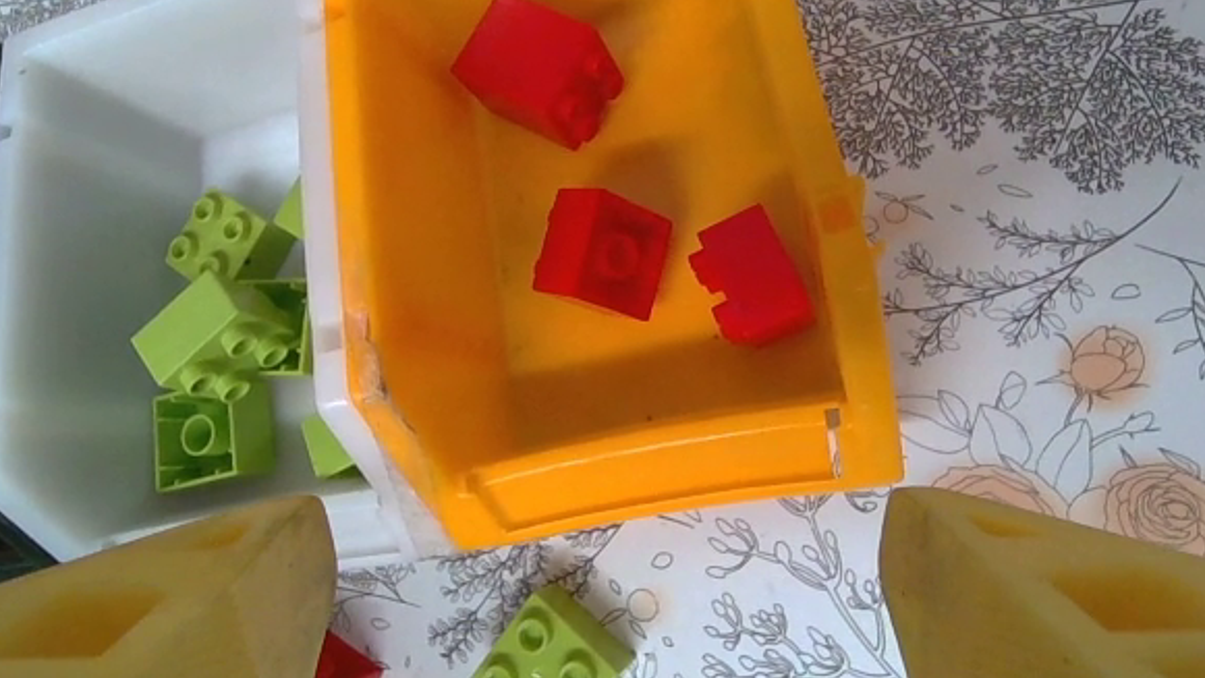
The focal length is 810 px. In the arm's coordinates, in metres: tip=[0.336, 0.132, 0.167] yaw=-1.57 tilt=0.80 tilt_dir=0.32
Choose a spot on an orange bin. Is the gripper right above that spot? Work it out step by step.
Orange bin: pixel (612, 482)
Spot straight below the gripper: (753, 500)
Error right in the picture ≈ -0.034 m
Error up in the picture ≈ 0.005 m
Picture right, in the arm's axes = (cos(yaw), sin(yaw)) = (cos(-1.57), sin(-1.57)) = (0.001, -1.000)
Picture up, in the arm's axes = (-sin(yaw), cos(yaw)) = (1.000, 0.001)
Move = error right × picture right + error up × picture up = -0.034 × (0.001, -1.000) + 0.005 × (1.000, 0.001) = (0.005, 0.034) m
Target = tip + move = (0.336, 0.132) + (0.005, 0.034) = (0.341, 0.166) m
Length of the move = √(0.005² + 0.034²) = 0.034 m
Lined up (within 0.02 m)? 0.034 ≥ 0.02, so no
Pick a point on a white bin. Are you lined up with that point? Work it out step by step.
White bin: pixel (135, 119)
Spot straight below the gripper: (753, 500)
Error right in the picture ≈ -0.212 m
Error up in the picture ≈ 0.135 m
Picture right, in the arm's axes = (cos(yaw), sin(yaw)) = (cos(-1.57), sin(-1.57)) = (0.001, -1.000)
Picture up, in the arm's axes = (-sin(yaw), cos(yaw)) = (1.000, 0.001)
Move = error right × picture right + error up × picture up = -0.212 × (0.001, -1.000) + 0.135 × (1.000, 0.001) = (0.135, 0.212) m
Target = tip + move = (0.336, 0.132) + (0.135, 0.212) = (0.471, 0.344) m
Length of the move = √(0.135² + 0.212²) = 0.251 m
Lined up (within 0.02 m)? 0.251 ≥ 0.02, so no
